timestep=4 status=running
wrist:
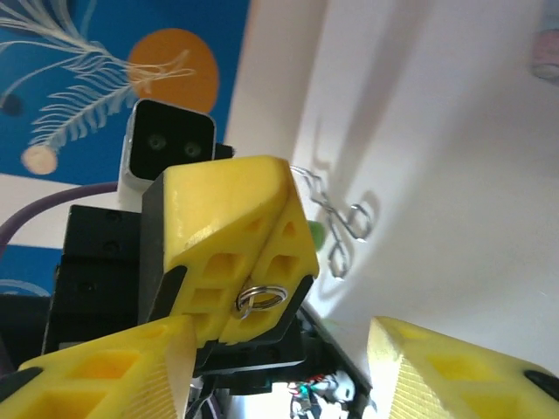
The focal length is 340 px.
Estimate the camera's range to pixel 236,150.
69.2 cm.
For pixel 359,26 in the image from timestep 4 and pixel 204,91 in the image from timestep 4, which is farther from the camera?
Pixel 204,91 in the image from timestep 4.
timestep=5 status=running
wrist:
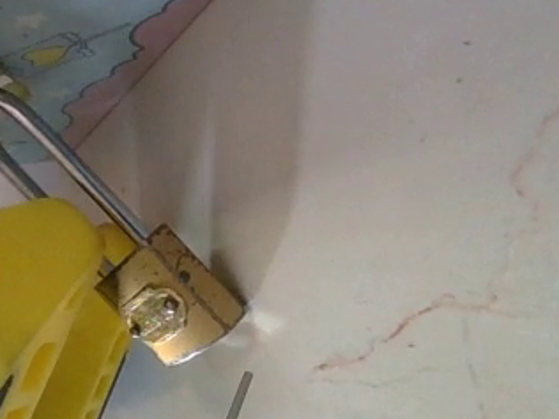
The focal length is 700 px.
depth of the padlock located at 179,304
13.9 cm.
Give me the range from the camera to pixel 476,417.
9.9 cm.
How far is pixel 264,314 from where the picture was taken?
14.1 cm.
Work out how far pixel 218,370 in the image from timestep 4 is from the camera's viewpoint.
13.0 cm.
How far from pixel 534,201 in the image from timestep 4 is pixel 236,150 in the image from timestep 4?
53.8 cm.
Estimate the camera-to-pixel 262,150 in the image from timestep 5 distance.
13.3 cm.
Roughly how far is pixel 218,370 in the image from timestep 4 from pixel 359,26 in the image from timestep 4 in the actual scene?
51.8 cm.
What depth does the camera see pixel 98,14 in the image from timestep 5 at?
13.0 cm.
